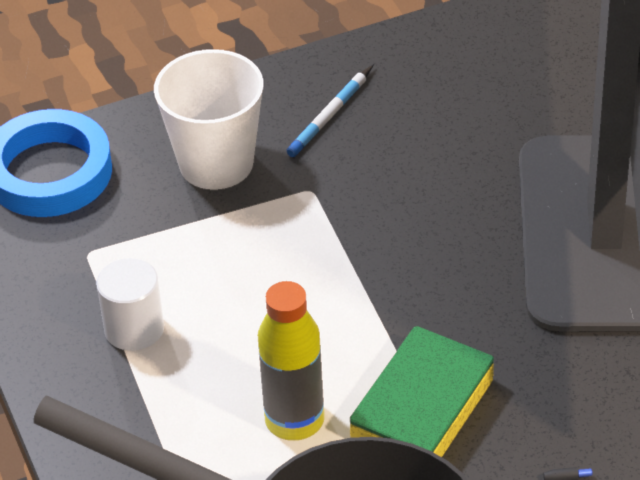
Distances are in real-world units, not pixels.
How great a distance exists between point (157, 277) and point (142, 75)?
4.857ft

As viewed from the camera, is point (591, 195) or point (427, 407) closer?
point (427, 407)

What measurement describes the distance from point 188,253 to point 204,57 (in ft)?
0.563

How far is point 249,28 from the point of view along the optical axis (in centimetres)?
322.9

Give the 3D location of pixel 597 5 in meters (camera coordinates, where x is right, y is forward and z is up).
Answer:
(0.256, 2.014, 0.216)

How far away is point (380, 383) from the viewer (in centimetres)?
167.1

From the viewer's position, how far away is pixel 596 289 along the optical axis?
5.756ft

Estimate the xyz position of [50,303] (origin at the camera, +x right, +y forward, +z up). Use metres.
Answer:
(-0.220, 1.780, -0.052)

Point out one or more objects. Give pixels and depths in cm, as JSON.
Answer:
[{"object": "plug", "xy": [566, 474], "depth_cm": 162.7}]

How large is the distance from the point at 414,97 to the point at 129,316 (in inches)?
14.74

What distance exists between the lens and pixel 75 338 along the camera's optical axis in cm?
175.2

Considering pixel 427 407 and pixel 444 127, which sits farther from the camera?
pixel 444 127

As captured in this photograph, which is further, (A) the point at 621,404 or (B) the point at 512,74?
(B) the point at 512,74

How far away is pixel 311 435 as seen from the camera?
167.2 centimetres

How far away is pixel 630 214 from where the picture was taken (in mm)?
1811

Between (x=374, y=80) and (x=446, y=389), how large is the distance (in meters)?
0.389

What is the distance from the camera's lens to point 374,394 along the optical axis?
1.664m

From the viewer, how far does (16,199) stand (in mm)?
1841
